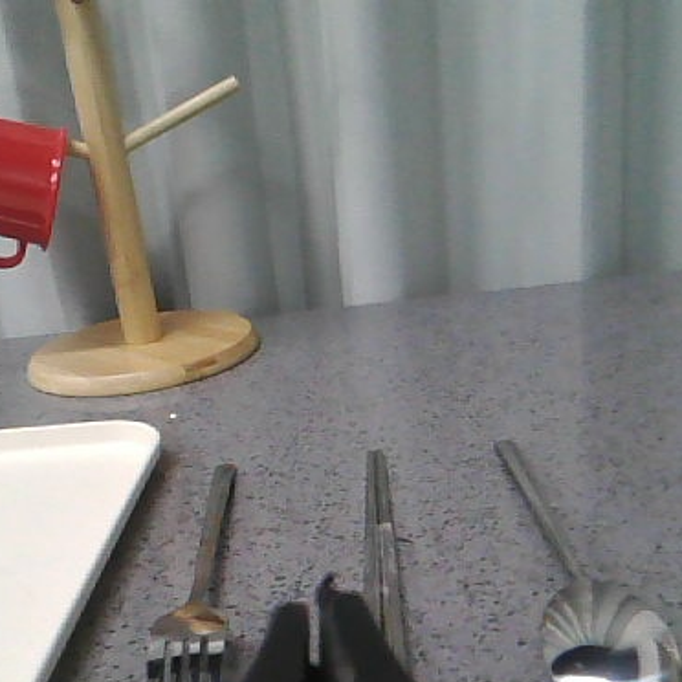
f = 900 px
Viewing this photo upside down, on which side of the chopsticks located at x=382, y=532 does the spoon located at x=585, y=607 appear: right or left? Left.
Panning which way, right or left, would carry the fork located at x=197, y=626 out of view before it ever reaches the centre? Right.
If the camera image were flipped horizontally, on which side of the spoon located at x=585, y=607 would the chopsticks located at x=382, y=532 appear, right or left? Right.
